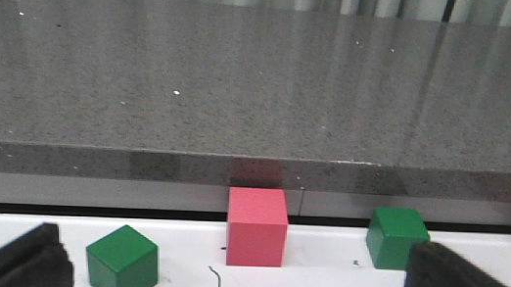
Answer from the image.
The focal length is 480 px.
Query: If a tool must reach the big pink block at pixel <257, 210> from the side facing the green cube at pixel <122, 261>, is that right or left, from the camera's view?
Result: left
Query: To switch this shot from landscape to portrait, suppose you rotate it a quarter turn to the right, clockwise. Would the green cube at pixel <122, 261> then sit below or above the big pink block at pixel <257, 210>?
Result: above
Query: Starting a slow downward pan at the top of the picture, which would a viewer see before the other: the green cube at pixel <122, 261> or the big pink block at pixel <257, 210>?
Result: the big pink block
